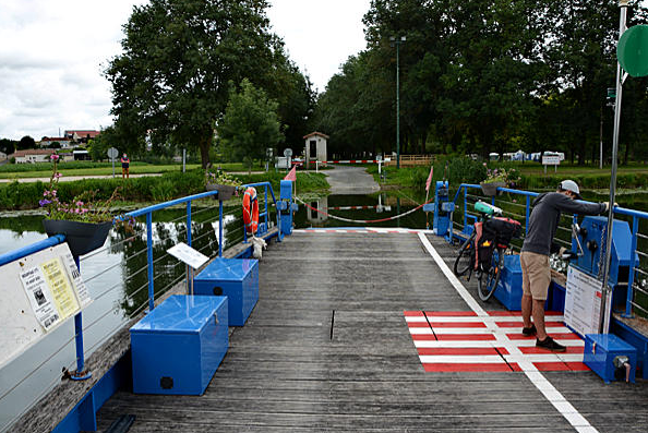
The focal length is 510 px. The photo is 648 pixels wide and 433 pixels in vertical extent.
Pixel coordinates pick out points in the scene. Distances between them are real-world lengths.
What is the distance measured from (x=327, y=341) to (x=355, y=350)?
33 centimetres

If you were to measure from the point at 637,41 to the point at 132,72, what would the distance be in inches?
1456

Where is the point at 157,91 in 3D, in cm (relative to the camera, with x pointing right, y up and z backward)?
(-1185, 894, -3644)

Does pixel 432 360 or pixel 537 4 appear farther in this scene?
pixel 537 4

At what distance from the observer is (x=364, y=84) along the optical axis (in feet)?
172

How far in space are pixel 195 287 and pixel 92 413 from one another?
2031 mm

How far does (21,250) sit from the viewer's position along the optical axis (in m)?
2.66

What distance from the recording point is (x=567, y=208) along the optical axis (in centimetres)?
444

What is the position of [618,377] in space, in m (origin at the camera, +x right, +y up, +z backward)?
(2.34, -1.28, -3.95)

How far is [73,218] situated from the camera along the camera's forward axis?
10.5 ft

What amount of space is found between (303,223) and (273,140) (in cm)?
1457

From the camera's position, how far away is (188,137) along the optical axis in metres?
37.4

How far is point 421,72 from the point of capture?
41.9 metres

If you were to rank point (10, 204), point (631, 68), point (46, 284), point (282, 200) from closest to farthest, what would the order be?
point (46, 284)
point (631, 68)
point (282, 200)
point (10, 204)

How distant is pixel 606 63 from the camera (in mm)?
43731

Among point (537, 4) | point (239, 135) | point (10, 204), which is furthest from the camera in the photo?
point (537, 4)

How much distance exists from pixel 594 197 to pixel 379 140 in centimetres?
3868

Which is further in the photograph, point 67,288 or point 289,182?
point 289,182

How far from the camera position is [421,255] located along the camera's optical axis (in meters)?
8.75

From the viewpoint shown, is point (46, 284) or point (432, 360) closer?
point (46, 284)

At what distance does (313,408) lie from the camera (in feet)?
11.7

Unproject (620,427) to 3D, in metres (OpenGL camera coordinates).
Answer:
(1.96, -1.39, -3.29)

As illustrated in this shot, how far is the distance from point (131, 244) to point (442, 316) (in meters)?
12.8
